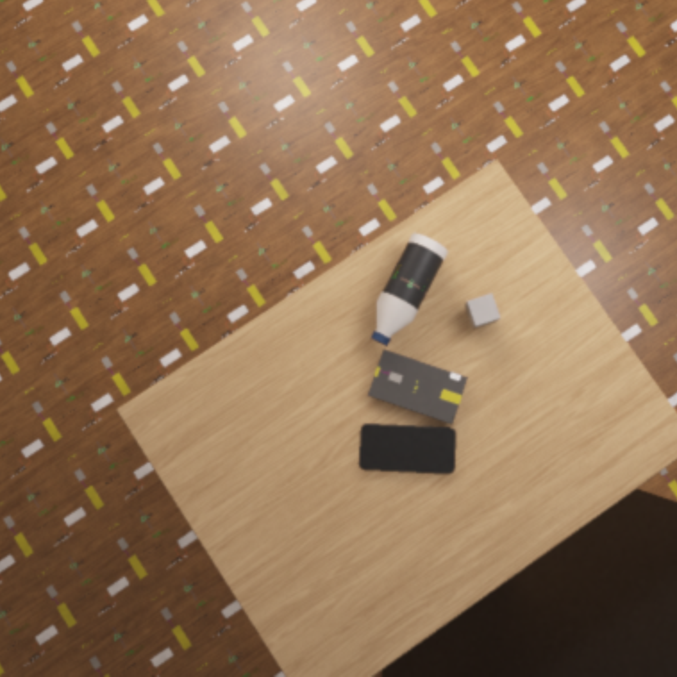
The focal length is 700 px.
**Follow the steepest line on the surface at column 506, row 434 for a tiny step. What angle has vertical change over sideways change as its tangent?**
0°

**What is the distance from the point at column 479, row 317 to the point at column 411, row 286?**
4.7 inches

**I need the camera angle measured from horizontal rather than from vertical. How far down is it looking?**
82°

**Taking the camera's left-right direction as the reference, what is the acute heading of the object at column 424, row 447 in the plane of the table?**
3°

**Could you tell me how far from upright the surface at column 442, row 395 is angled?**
90°

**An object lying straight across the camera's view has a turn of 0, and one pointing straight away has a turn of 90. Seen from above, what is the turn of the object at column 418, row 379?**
19°

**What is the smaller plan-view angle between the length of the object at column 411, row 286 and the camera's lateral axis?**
62°

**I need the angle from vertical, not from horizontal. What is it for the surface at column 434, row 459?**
90°

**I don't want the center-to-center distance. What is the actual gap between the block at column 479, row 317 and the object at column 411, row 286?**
2.5 inches

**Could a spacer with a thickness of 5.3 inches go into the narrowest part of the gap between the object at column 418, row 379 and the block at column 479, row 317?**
no

